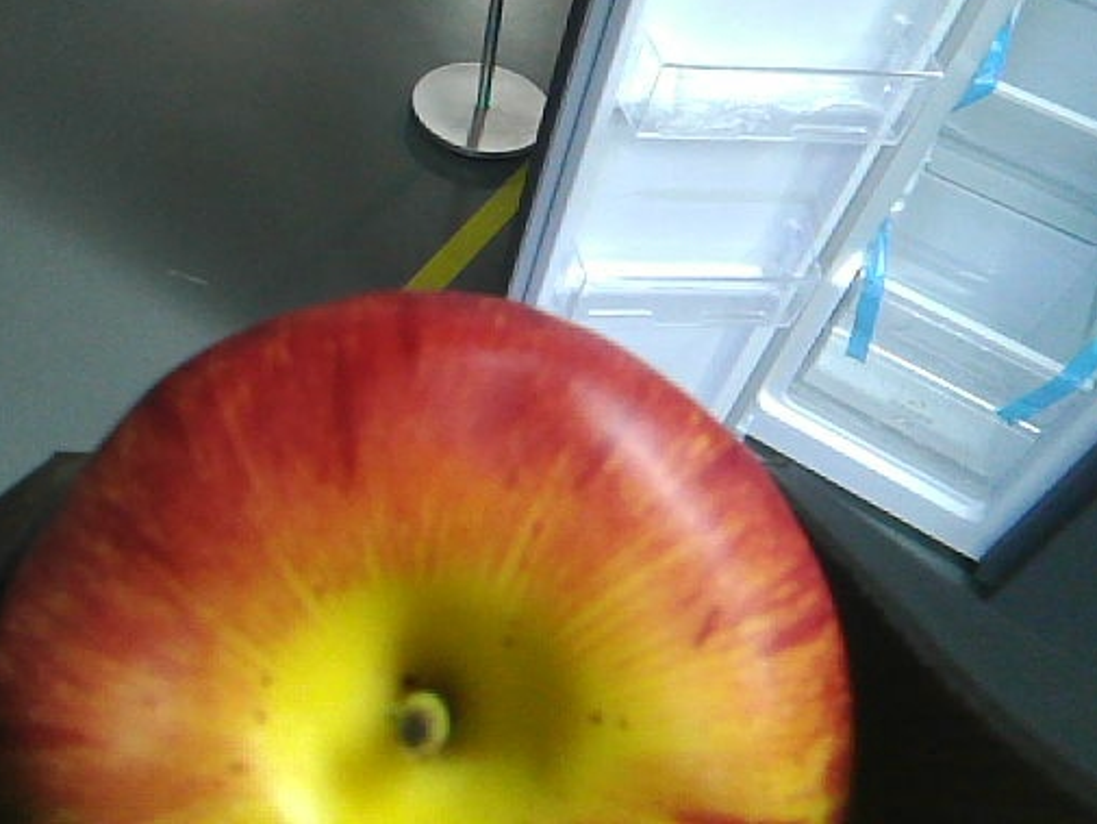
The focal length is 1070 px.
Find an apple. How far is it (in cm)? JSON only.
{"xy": [411, 562], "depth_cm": 8.3}
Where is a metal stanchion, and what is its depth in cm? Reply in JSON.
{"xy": [478, 107], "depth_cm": 203.9}
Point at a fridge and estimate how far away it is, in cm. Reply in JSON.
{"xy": [830, 177], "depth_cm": 113.7}
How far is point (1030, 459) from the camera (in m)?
1.369
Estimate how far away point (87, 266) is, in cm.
170.5
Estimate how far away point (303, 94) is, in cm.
207.7
